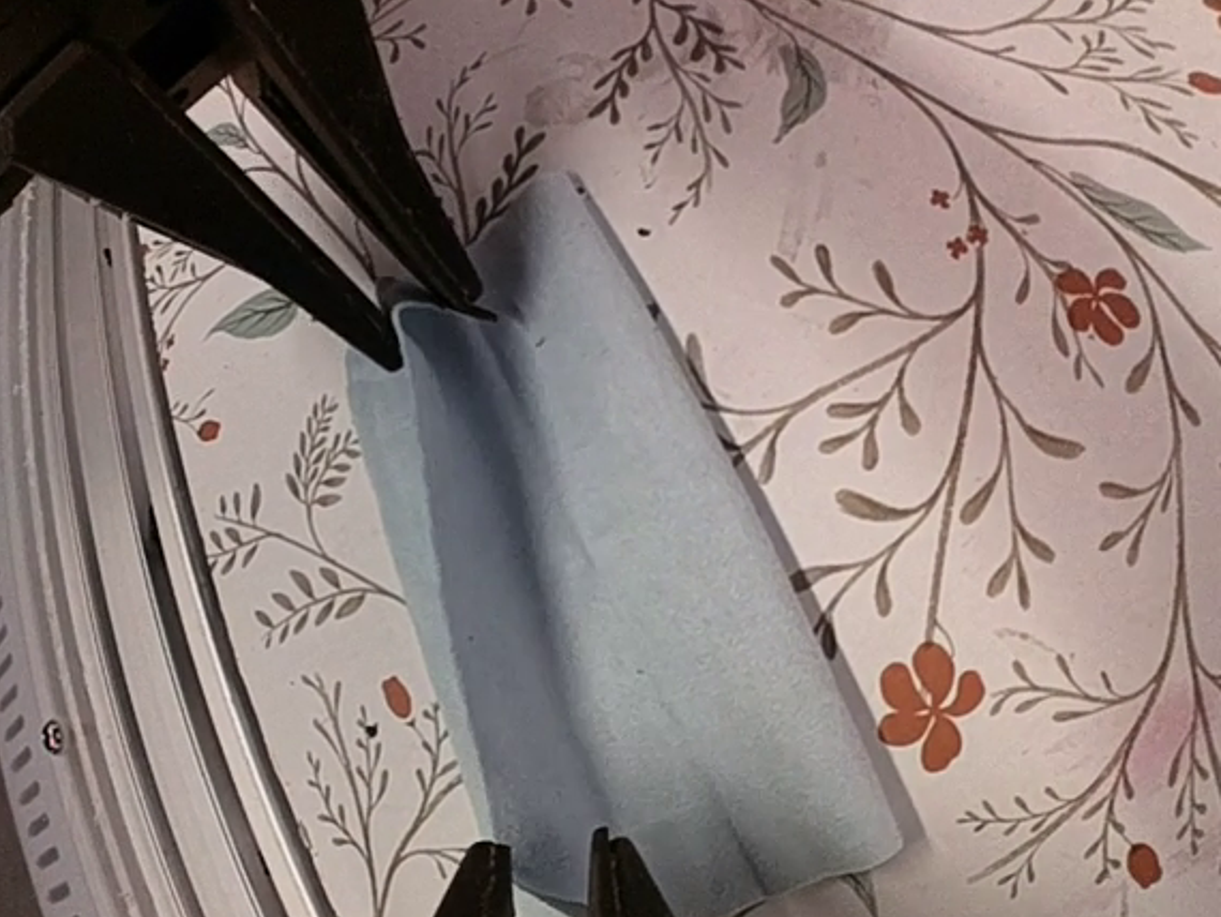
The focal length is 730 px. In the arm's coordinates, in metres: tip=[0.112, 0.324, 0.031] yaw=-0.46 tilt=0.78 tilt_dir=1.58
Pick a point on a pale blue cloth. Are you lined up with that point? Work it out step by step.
Pale blue cloth: pixel (632, 680)
Spot straight below the gripper: (548, 869)
Error right in the image ≈ 0.006 m
Error up in the image ≈ 0.026 m
Image right, in the arm's axes = (cos(yaw), sin(yaw)) = (cos(-0.46), sin(-0.46)) = (0.896, -0.444)
Image up, in the arm's axes = (-sin(yaw), cos(yaw)) = (0.444, 0.896)
Move = error right × image right + error up × image up = 0.006 × (0.896, -0.444) + 0.026 × (0.444, 0.896) = (0.017, 0.021) m
New position = tip + move = (0.112, 0.324) + (0.017, 0.021) = (0.129, 0.345) m
Length of the move = √(0.017² + 0.021²) = 0.027 m
Lined up (within 0.02 m)? 0.027 ≥ 0.02, so no
